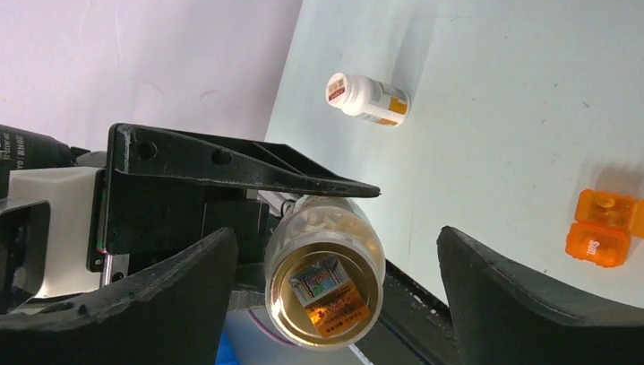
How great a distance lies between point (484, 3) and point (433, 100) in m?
0.12

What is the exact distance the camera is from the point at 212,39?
28.17 inches

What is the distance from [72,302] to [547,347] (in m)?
0.09

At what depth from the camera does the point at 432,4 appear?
0.48 meters

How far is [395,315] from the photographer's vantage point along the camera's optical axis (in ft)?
1.57

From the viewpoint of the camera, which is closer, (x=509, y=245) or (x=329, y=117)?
(x=509, y=245)

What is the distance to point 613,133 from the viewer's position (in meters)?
0.31

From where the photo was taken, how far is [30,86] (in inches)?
23.85

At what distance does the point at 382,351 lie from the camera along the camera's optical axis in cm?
48.6

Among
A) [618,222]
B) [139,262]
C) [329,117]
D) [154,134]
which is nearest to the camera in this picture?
[154,134]

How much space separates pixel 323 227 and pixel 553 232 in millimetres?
296

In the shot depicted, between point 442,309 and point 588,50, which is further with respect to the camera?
point 442,309

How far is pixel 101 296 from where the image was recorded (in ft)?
0.28

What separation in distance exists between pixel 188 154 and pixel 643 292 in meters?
0.34

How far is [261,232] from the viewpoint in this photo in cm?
24.7

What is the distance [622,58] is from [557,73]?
5.1 cm

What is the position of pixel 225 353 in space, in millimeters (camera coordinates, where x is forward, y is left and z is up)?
(794, 200, -354)

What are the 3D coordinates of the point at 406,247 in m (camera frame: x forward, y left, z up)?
(0.479, -0.106, -0.081)

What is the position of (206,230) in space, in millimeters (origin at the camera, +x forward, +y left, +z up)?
(217, 64, -27)

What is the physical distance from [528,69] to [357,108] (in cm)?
18.5

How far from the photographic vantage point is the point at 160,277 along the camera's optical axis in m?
0.10

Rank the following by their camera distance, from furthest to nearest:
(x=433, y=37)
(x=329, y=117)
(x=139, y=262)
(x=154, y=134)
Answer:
(x=329, y=117) → (x=433, y=37) → (x=139, y=262) → (x=154, y=134)

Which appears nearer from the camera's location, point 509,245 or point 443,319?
point 509,245
